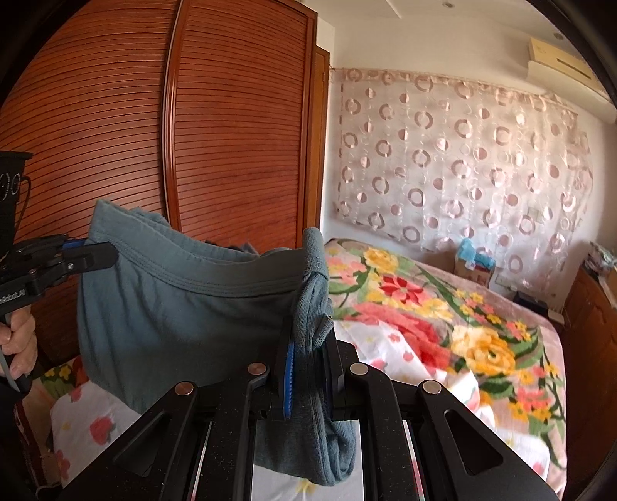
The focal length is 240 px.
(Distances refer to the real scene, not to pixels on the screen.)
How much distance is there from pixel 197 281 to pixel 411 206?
1.815 metres

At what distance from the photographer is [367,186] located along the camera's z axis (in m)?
1.870

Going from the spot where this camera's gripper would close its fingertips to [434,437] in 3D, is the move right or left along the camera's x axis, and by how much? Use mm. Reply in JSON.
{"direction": "right", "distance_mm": 34}

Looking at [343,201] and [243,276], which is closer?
[243,276]

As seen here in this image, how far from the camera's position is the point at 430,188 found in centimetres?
154.8

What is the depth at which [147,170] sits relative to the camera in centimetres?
62.4

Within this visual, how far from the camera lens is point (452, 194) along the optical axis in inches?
57.17

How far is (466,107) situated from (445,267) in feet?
4.022

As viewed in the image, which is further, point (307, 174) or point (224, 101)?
point (307, 174)

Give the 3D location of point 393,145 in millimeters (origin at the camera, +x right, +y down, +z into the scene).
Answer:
(635, -888, 1594)

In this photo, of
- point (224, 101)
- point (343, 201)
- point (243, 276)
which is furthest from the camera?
point (343, 201)

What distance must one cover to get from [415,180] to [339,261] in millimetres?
976

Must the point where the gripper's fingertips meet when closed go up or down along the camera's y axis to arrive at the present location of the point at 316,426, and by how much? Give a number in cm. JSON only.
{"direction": "down", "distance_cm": 3.9}

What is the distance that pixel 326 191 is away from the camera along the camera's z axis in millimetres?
2139

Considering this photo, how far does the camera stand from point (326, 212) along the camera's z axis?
222.8 cm

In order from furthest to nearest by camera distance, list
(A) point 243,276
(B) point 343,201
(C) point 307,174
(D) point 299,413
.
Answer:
(B) point 343,201
(C) point 307,174
(A) point 243,276
(D) point 299,413

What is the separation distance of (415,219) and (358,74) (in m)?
1.289

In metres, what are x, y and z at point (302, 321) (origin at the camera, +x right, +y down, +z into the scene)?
(-0.003, 0.025, 0.103)

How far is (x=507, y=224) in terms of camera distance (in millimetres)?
1239

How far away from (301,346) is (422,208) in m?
1.818

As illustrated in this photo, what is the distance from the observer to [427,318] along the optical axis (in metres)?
0.831

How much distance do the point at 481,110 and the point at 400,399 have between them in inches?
72.52

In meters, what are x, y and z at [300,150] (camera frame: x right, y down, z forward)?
(-0.047, -0.559, 1.101)

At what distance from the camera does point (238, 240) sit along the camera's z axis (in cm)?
99.9

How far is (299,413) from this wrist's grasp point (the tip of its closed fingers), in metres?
0.048

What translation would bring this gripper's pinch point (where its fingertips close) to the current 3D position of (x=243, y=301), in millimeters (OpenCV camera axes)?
(-43, -12, 19)

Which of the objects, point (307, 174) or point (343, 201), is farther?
point (343, 201)
